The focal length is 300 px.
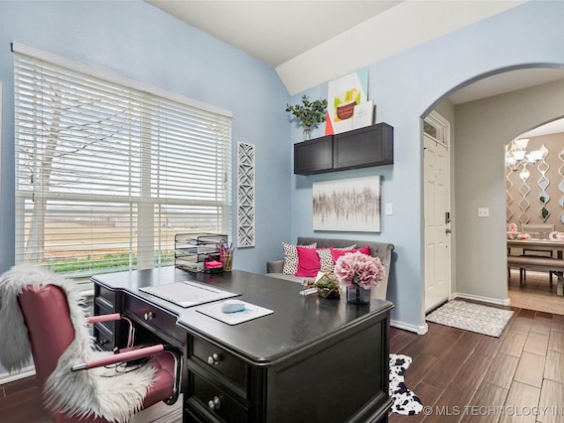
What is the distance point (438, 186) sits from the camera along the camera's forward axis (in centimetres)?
395

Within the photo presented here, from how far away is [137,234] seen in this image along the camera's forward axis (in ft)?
9.20

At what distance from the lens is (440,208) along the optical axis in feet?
13.1

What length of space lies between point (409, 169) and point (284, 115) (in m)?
1.89

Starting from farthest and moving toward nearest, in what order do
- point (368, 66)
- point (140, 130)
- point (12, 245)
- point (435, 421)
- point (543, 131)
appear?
point (543, 131)
point (368, 66)
point (140, 130)
point (12, 245)
point (435, 421)

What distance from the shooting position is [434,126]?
156 inches

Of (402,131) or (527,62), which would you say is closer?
(527,62)

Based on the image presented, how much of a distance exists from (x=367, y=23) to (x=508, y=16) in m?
1.23

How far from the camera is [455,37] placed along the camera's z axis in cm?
278

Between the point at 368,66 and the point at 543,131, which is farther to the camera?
the point at 543,131

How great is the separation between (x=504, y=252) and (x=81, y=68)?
517cm

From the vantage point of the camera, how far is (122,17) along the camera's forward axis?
8.66 feet

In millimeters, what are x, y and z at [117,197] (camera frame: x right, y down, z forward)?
(-1463, -128, 2668)

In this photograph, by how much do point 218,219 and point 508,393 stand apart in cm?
290

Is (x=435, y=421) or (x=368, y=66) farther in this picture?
(x=368, y=66)

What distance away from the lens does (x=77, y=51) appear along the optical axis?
7.91 feet

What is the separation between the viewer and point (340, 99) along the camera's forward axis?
3572mm

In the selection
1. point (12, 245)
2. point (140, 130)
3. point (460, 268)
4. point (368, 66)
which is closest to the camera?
point (12, 245)

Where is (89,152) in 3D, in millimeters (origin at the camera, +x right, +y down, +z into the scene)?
(-1598, -492, 2497)

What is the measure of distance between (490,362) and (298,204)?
104 inches

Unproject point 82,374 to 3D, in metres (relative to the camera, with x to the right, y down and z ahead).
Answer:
(-0.66, 0.54, 0.99)

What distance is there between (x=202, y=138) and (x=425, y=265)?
118 inches

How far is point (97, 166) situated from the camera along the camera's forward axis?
254cm
